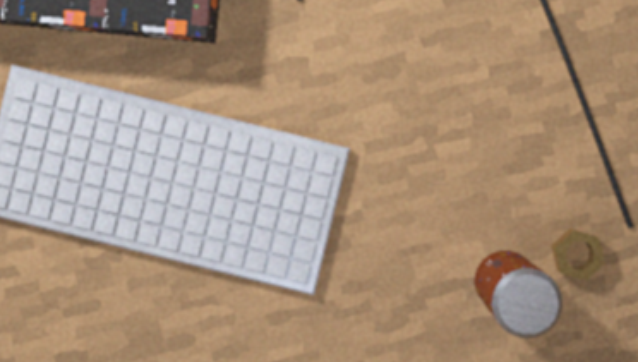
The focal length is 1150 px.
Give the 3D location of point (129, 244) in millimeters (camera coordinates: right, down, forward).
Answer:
(-163, 54, 995)

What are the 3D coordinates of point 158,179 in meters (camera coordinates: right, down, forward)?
(-0.138, -0.002, 0.991)

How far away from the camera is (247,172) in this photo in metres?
0.99

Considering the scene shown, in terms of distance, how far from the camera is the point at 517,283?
0.87 metres

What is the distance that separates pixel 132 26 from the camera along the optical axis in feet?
3.05

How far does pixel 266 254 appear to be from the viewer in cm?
98.9

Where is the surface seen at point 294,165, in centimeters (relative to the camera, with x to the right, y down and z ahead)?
(-2.1, -1.3, 98.8)

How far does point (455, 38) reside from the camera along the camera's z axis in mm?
992

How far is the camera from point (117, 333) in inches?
39.88

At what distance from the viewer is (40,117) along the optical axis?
0.99 m

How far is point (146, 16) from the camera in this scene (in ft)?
3.05

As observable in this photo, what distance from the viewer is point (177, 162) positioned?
3.248ft
